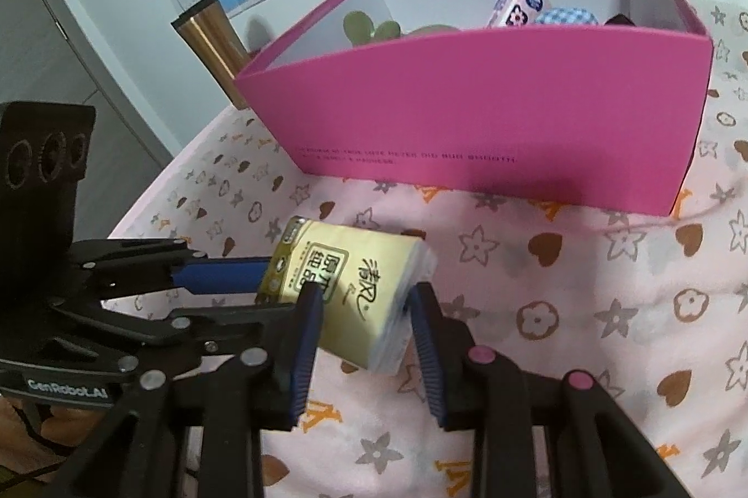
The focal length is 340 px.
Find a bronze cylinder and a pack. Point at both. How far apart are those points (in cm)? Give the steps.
Bronze cylinder: at (212, 44), depth ~ 43.3 cm
Pack: at (355, 281), depth ~ 12.4 cm
Gap in the image plane ~ 35.5 cm
Depth gap = 43.3 - 12.4 = 30.9 cm
Total distance = sqrt(gap in the image plane**2 + depth gap**2) = sqrt(35.5**2 + 30.9**2) = 47.1 cm
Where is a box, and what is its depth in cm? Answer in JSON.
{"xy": [488, 110], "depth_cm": 14.8}
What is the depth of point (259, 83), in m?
0.22
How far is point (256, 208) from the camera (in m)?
0.29
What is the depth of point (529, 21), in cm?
20.7
